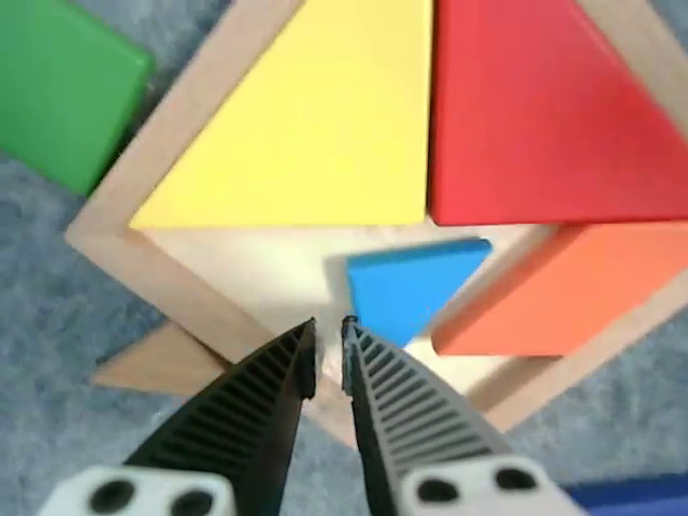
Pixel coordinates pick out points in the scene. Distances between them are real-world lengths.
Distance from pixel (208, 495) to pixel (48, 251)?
4 in
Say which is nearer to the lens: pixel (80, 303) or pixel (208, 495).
pixel (208, 495)
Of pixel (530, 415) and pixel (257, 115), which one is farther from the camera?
pixel (530, 415)
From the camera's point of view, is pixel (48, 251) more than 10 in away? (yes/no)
no
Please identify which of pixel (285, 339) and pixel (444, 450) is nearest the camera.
pixel (444, 450)
